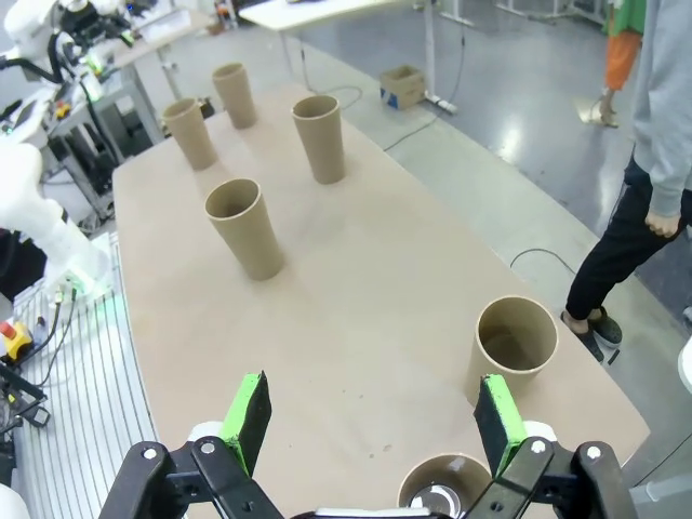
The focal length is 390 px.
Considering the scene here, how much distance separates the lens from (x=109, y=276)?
0.904 m

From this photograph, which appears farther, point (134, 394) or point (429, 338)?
point (134, 394)

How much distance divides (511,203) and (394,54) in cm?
208.1

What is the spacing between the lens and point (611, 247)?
0.939m

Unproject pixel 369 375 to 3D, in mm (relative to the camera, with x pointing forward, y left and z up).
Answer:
(522, -33, -136)

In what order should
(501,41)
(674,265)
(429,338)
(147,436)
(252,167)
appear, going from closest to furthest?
(429,338)
(147,436)
(252,167)
(674,265)
(501,41)

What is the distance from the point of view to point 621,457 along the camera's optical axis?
1.262 ft

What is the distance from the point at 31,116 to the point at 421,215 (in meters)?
2.775

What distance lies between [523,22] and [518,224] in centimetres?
339.3

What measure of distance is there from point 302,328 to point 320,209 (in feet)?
0.825

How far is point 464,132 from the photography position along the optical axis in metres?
2.266

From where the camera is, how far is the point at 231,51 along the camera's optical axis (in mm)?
3836

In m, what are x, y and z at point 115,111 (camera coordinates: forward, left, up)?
(2.260, 1.635, 1.170)

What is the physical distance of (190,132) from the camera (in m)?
0.779

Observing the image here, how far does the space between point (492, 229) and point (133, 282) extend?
61.89 inches

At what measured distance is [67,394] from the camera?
71.8cm

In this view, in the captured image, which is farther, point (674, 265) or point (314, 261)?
point (674, 265)

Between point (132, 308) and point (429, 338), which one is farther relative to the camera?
point (132, 308)

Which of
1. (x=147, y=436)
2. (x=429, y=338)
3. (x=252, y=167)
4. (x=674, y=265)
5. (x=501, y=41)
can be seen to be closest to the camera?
(x=429, y=338)

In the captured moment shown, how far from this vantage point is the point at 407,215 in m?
0.684

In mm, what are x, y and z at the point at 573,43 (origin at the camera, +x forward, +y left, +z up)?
(3056, -2381, 2429)

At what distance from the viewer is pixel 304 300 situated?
2.003 ft

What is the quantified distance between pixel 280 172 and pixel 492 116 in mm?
2087
